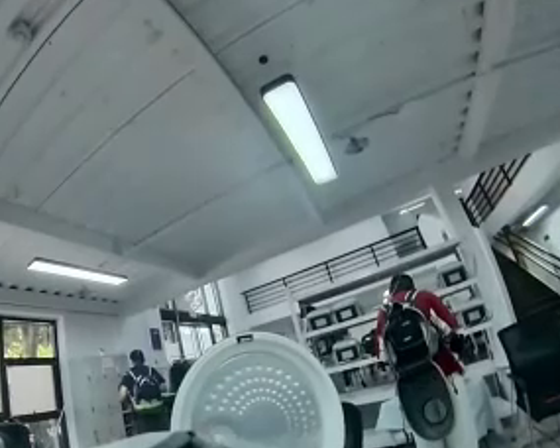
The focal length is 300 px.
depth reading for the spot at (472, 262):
3.06 m.
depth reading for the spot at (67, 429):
2.86 m.
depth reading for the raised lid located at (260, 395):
0.37 m.
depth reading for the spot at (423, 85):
2.45 m.
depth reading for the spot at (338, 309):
3.20 m.
